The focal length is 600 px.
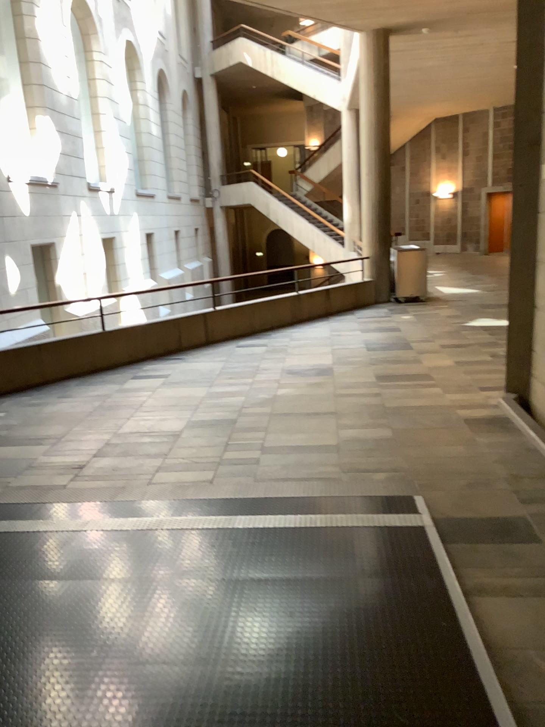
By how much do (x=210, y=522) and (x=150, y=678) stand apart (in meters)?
1.33

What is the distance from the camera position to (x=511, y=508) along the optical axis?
11.7 ft

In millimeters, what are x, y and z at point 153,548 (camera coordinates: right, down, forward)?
(-643, 1049, 3273)

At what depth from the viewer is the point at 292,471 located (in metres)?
4.23

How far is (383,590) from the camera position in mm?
2730

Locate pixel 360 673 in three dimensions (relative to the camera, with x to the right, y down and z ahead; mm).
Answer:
(329, 1169, 2211)

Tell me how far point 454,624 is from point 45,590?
74.6 inches

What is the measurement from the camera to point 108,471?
14.5 ft

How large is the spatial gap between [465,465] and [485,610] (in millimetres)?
1561

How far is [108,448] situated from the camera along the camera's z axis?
488 cm

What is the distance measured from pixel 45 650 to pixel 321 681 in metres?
1.12

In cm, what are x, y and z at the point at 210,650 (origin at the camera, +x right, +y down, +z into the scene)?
(-24, 117, 238)

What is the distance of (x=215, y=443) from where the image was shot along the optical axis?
16.1ft

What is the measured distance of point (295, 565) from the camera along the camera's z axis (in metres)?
3.00

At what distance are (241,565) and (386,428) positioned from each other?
2.23 meters

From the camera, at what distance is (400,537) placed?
3.22 m

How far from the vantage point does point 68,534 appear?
11.5ft
